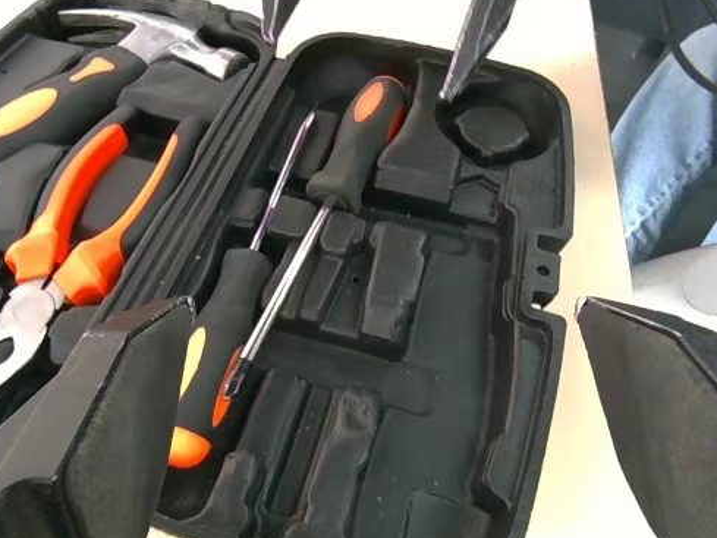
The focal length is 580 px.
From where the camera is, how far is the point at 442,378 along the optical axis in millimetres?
219

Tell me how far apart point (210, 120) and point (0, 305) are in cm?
12.0

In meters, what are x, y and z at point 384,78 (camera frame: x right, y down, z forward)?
(0.013, -0.095, 0.292)

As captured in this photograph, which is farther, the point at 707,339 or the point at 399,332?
the point at 399,332

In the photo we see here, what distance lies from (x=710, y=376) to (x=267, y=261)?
177 mm

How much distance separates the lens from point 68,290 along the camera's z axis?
209mm

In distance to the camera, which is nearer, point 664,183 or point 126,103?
point 126,103

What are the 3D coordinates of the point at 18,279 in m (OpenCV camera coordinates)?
(-0.127, 0.004, 0.212)

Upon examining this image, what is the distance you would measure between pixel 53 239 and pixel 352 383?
0.128 meters

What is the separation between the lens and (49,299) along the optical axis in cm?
20.8

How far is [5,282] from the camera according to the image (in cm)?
21.8

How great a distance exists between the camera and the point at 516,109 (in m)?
0.292

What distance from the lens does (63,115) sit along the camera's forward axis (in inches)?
10.24

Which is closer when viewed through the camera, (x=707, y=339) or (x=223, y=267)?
(x=707, y=339)

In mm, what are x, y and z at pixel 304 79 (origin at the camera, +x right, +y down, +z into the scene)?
(-28, -95, 295)

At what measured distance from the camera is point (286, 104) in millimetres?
281

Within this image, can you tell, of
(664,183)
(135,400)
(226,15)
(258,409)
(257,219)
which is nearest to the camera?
(135,400)

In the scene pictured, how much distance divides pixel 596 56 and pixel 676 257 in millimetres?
173

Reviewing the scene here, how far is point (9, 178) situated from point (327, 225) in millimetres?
136

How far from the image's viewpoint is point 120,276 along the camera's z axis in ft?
0.695

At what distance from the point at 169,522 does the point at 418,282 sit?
0.118m

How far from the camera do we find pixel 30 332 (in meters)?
0.201

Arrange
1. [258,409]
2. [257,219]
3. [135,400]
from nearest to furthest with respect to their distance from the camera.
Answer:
[135,400]
[258,409]
[257,219]
